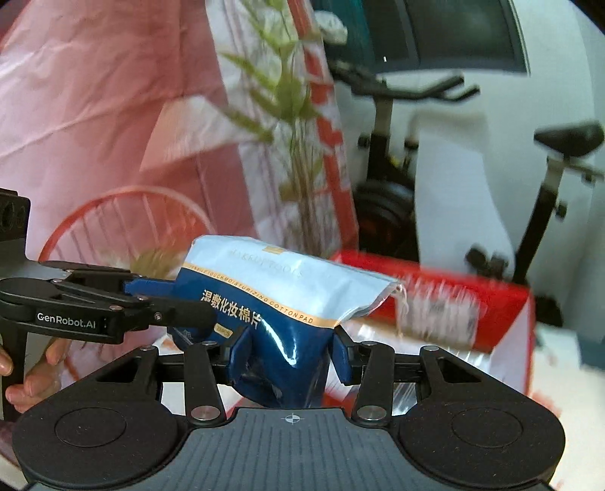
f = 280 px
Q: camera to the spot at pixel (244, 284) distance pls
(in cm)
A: 15 cm
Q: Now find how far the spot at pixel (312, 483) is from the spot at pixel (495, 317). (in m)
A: 0.39 m
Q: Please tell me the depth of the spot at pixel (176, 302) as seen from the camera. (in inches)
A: 6 in
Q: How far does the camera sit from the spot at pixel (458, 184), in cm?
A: 81 cm
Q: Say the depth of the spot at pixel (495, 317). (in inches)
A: 12 in
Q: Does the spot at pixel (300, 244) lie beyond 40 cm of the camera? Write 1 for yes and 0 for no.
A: 1
